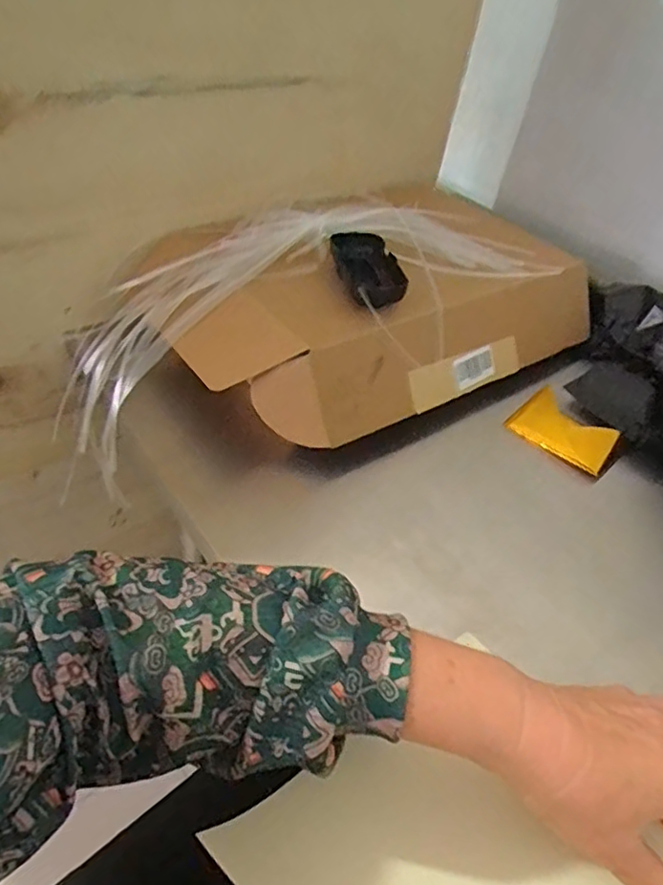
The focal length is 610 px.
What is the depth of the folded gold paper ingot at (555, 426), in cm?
58.0
